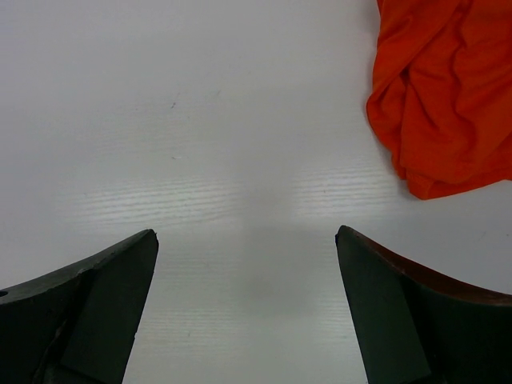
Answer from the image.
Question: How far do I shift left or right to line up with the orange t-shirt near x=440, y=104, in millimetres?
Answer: right 157mm

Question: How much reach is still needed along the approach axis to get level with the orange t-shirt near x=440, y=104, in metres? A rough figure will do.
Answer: 0.14m

